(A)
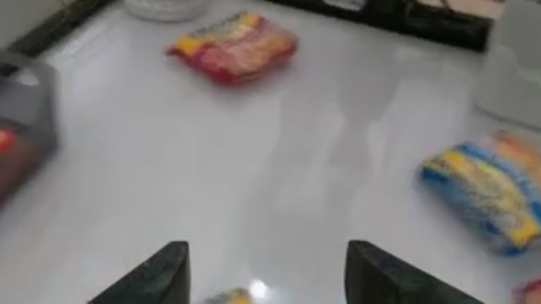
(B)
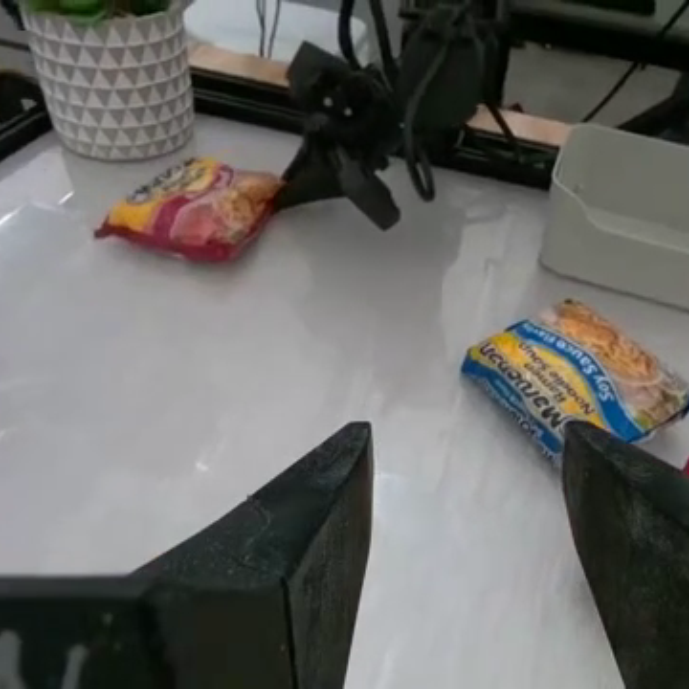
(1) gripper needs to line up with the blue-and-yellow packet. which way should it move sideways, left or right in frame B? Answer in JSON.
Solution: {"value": "right"}
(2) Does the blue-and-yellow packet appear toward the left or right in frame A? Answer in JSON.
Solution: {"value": "right"}
